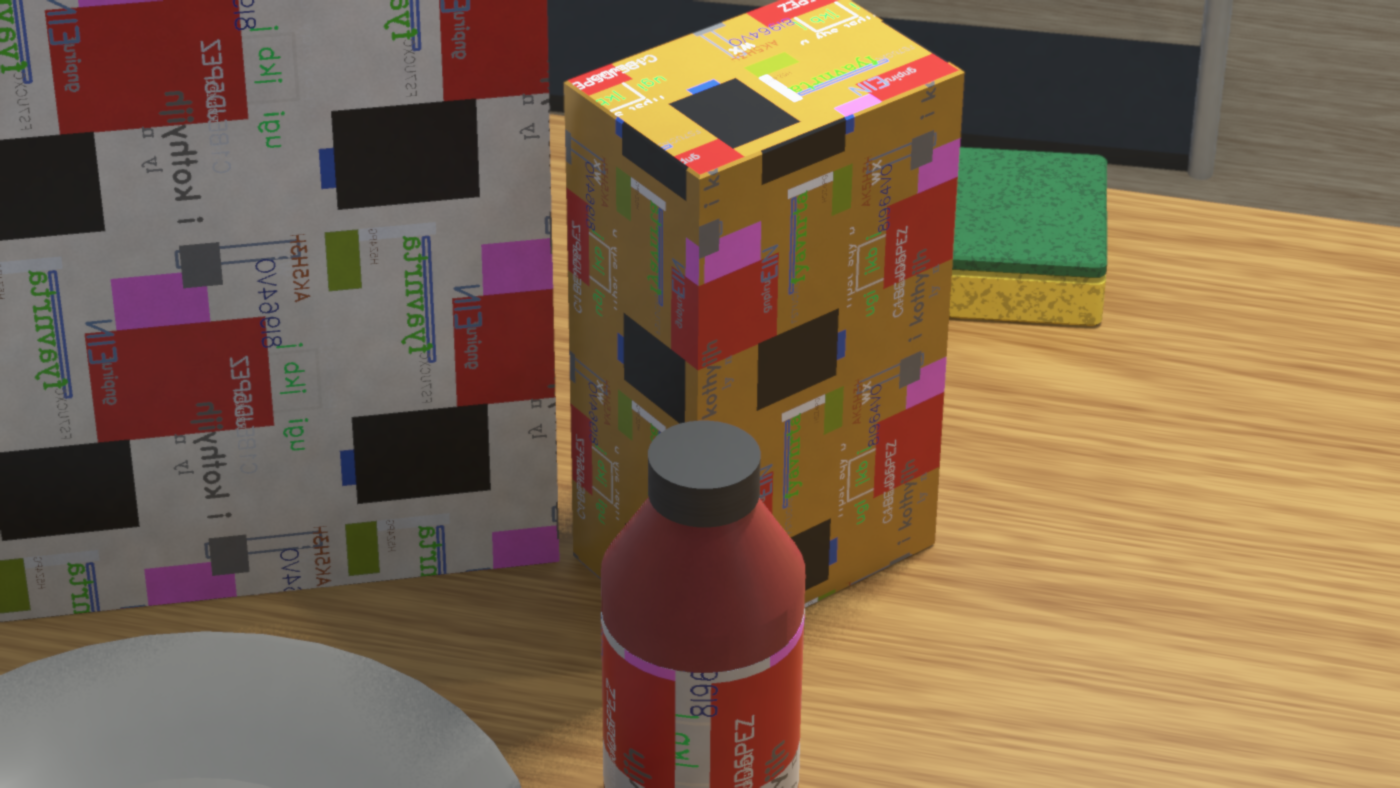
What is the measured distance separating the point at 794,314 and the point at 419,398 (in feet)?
0.400

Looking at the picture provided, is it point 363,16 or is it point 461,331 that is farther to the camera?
point 461,331

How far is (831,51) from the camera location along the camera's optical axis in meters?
0.974

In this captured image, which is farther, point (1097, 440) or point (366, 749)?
point (1097, 440)

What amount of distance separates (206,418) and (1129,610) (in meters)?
0.290

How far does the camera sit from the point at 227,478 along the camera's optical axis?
1018 millimetres

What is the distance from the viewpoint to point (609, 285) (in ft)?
3.220

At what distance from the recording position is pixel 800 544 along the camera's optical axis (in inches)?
40.40

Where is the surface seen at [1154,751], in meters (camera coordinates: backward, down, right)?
(-0.992, 0.106, 0.134)

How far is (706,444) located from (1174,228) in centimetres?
37.3

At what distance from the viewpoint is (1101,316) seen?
1166 millimetres

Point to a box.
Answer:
(767, 274)

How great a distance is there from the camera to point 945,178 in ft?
3.230

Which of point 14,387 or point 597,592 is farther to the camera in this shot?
point 597,592

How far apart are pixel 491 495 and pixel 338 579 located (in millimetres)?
56

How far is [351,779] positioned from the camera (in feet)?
3.173

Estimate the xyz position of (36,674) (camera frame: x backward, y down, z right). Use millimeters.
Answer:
(-982, 82, -194)

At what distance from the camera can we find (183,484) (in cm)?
101.7
